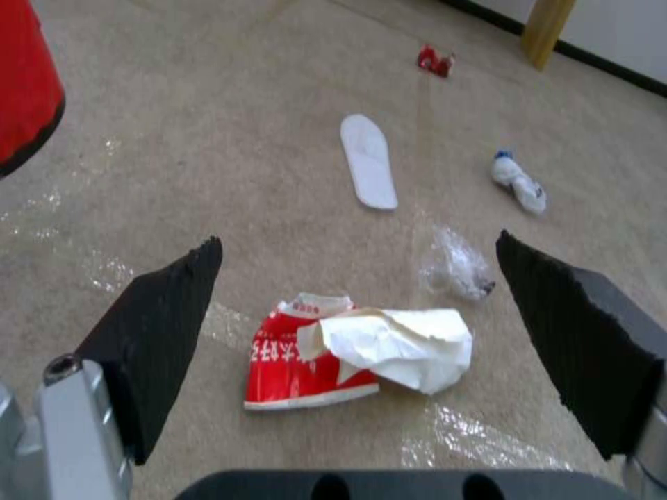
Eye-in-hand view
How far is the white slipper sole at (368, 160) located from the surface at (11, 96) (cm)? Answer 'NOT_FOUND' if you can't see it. 56.8 centimeters
